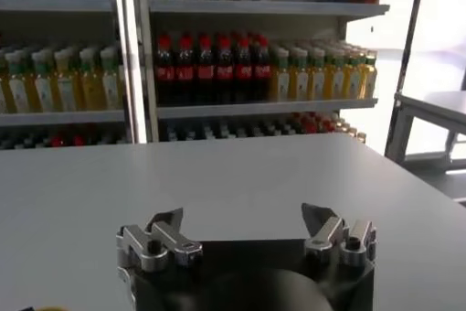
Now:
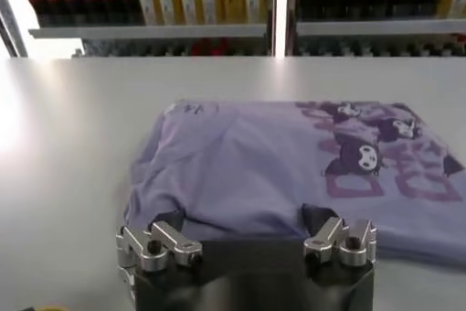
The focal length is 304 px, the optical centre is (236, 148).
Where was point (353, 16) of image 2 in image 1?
[203, 101]
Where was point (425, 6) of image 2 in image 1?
[259, 93]
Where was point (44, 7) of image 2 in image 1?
out of view
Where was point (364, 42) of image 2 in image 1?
[222, 121]
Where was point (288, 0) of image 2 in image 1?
[143, 89]
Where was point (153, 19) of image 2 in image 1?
[3, 107]
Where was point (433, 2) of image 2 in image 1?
[265, 90]
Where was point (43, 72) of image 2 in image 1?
out of view
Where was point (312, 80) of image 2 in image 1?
[127, 166]
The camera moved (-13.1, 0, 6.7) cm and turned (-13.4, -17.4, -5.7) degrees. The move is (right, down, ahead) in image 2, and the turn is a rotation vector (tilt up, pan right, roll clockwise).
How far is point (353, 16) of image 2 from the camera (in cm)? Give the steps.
Match in image 1: (203, 101)
Lens distortion: small
With the camera's turn undone = (203, 101) rotated by (13.4, 17.4, 5.7) degrees = (307, 24)
Disparity in x = 307 - 353 = -46 px
Pixels from centre = 307 - 236 = 71 px
Depth = (focal length × move right - pixels from centre × move ahead) / disparity = (304 × (-13.1) - 71 × 6.7) / (-46) = (-3982.4 - 475.7) / (-46) = -4458.1 / (-46) = 96.9 cm
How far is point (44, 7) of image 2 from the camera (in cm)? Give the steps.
Match in image 1: out of view, so can't triangulate
Depth ≈ 109.2 cm
